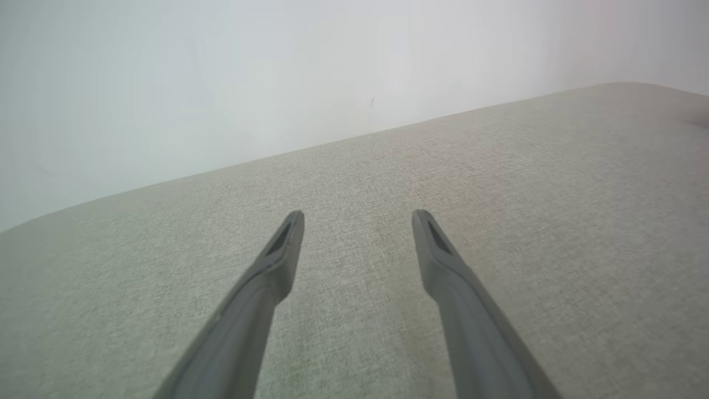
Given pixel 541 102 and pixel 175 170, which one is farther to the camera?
pixel 175 170

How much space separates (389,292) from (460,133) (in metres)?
0.222

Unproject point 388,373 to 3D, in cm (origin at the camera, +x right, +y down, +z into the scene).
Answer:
(1.6, 7.6, 12.5)

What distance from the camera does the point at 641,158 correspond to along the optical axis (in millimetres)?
219

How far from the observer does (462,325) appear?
6.8cm

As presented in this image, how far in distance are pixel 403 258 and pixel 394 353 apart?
58mm

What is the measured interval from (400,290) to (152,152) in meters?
0.533

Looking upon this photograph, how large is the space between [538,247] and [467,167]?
0.100 meters

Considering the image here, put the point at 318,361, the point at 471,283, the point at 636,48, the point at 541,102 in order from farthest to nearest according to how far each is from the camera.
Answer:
the point at 636,48, the point at 541,102, the point at 318,361, the point at 471,283

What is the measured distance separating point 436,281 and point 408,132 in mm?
275

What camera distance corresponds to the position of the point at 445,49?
506mm

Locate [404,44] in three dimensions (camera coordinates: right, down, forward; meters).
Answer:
(0.091, -0.306, 0.486)

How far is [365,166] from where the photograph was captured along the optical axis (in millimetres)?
274

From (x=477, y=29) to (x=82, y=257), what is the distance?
2.178 feet

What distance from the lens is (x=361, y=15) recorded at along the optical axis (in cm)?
44.5

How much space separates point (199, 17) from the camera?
39.7 centimetres

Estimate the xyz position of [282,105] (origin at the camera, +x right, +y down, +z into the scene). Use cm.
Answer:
(-13.2, -19.6, 49.5)

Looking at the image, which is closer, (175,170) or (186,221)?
(186,221)

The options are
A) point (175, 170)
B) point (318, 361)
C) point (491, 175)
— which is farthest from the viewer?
point (175, 170)

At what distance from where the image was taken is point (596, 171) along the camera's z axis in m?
0.213

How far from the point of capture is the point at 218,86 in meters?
0.454

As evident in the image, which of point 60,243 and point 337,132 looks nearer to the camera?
point 60,243

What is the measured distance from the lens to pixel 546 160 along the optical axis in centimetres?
23.5
